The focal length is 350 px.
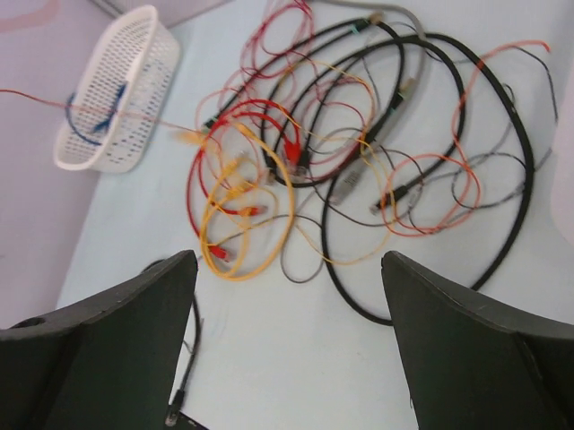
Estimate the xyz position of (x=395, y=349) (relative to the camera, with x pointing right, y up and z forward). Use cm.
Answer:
(9.7, -12.3, 32.3)

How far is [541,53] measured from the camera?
32.3cm

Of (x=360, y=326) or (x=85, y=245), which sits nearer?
(x=360, y=326)

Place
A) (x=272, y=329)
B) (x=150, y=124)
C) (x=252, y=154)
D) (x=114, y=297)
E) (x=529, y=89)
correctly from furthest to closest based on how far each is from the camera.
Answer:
1. (x=150, y=124)
2. (x=252, y=154)
3. (x=272, y=329)
4. (x=529, y=89)
5. (x=114, y=297)

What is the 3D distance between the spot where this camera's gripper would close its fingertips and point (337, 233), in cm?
25.0

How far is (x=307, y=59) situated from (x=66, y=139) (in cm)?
56.5

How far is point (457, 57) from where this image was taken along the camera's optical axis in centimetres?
37.0

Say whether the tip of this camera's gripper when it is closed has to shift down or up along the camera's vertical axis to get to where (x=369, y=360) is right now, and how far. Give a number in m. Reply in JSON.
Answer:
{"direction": "down", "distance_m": 0.121}

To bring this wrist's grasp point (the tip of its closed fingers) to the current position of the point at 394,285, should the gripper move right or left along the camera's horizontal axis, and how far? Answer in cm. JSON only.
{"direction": "right", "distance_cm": 4.0}

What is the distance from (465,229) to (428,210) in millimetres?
39

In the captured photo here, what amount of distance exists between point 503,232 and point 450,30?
0.237 metres

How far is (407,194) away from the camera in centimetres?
35.6

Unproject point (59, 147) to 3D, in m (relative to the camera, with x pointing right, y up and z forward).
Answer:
(-0.490, 0.148, 0.735)

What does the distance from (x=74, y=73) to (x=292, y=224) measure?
2.201ft

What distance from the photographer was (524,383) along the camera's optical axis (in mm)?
59

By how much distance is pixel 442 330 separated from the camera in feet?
0.293

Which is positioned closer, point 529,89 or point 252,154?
point 529,89

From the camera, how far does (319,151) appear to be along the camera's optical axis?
44.0cm

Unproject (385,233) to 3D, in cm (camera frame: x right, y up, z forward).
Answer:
(9.7, -1.7, 36.2)

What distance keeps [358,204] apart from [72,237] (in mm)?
690

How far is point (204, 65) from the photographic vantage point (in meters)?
0.663

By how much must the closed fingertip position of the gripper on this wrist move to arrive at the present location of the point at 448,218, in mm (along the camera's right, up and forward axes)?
(150, 16, 180)

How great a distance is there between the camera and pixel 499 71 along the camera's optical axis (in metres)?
0.340

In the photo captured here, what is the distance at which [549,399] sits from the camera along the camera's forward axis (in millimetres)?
57

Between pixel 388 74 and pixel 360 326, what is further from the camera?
pixel 388 74

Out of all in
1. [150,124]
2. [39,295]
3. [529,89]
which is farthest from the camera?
[39,295]

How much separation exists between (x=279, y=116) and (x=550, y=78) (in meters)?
0.314
